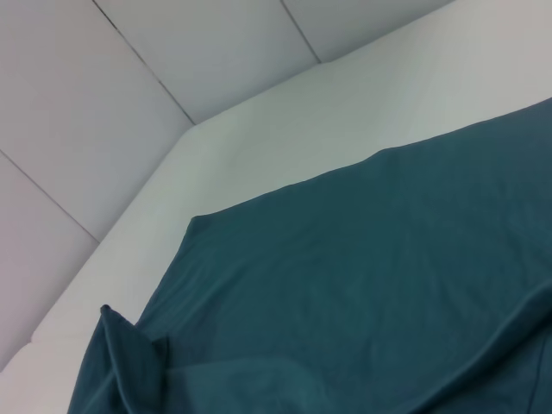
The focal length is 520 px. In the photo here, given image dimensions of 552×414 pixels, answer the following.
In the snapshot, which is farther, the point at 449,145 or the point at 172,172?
the point at 172,172

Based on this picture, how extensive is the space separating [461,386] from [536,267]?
0.334 feet

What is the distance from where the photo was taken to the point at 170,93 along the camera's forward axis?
1200 millimetres

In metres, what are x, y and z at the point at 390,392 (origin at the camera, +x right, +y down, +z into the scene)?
(0.074, 0.124, 0.357)

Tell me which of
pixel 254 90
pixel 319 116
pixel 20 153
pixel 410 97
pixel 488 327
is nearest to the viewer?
pixel 488 327

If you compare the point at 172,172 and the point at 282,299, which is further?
the point at 172,172

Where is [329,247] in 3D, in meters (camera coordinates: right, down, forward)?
(0.049, 0.039, 0.526)

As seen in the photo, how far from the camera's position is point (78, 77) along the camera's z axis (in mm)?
1034

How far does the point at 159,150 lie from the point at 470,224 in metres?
0.862

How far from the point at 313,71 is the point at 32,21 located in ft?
1.725

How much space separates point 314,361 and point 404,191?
0.198 metres

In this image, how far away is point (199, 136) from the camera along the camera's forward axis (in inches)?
44.26

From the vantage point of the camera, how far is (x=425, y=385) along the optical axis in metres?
0.343

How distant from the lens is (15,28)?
3.099 feet

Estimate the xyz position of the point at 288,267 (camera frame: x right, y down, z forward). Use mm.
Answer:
(8, 61, 545)

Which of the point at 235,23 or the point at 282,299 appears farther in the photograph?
the point at 235,23

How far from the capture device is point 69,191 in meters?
0.992

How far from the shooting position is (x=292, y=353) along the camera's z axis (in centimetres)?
44.5

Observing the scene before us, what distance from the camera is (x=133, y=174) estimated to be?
110.7 cm

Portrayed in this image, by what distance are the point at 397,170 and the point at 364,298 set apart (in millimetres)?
174

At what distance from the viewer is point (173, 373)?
1.731ft

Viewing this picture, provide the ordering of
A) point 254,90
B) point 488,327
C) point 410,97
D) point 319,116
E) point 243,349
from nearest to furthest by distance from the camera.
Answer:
point 488,327, point 243,349, point 410,97, point 319,116, point 254,90

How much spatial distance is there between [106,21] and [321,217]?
2.518ft
